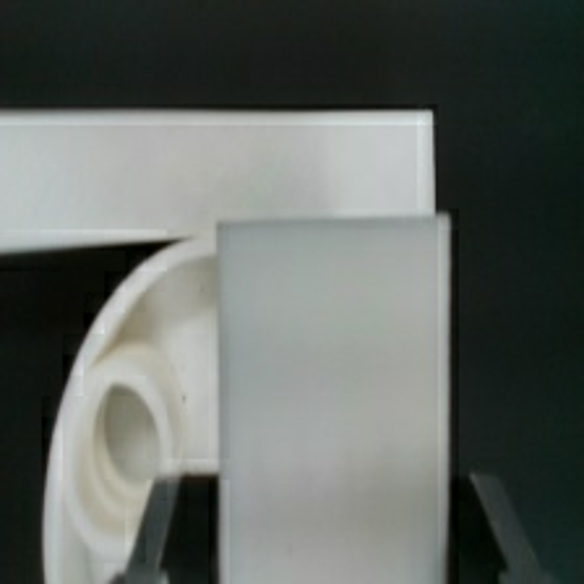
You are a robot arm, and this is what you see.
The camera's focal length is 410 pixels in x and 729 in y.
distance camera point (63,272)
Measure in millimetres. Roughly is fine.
Roughly 143 millimetres.
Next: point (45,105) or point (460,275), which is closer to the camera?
Point (45,105) is nearer the lens.
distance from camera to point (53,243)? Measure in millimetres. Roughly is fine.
Estimated at 116 millimetres.
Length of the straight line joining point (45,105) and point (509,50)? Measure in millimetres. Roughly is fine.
177 millimetres
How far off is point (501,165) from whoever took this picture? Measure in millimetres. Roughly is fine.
It's about 174 millimetres away.
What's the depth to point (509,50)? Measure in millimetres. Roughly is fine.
172 millimetres.
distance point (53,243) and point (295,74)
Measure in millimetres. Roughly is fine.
I'd say 87 millimetres.
